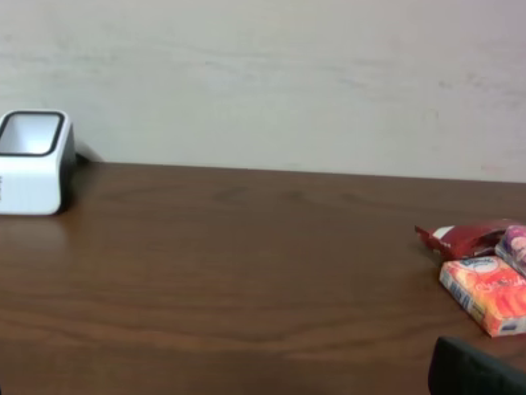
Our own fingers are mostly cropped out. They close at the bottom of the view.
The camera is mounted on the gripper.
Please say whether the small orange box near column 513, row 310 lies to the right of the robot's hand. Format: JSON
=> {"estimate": true}
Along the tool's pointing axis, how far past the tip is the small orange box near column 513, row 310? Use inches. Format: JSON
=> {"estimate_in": 8.2}
